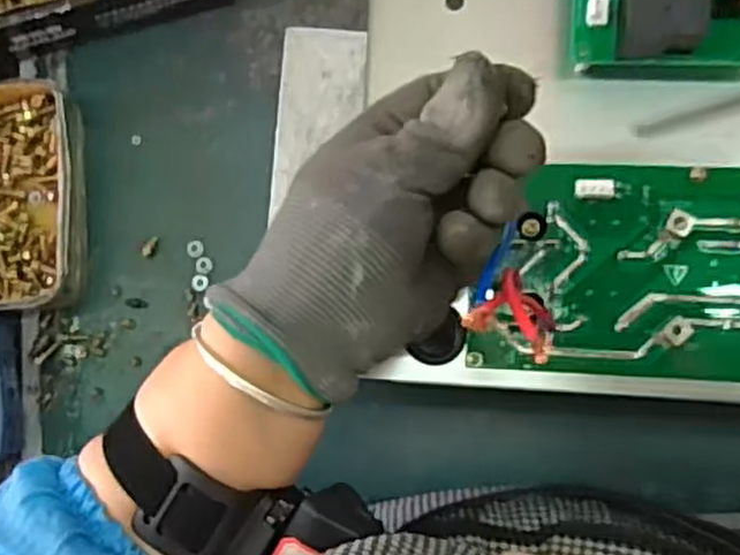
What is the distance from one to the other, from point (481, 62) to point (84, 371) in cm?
33.0

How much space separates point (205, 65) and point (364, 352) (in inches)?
11.79

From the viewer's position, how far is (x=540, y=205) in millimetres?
388

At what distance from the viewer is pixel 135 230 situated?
0.502 meters

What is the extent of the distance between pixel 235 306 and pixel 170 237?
0.759ft

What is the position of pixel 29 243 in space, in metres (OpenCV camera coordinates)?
(-0.220, -0.021, 0.491)

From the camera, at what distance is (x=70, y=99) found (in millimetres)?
511

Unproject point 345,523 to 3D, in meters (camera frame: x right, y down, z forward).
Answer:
(-0.011, 0.094, 0.299)

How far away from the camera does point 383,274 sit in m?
0.295

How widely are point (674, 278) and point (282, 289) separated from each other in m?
0.191

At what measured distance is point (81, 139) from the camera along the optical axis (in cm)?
51.1

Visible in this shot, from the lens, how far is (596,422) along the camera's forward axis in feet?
1.614

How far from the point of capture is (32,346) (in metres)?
0.496

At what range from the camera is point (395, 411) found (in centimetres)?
48.3

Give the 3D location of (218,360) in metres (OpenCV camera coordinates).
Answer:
(-0.059, 0.032, 0.295)

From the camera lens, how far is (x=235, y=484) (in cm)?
29.2
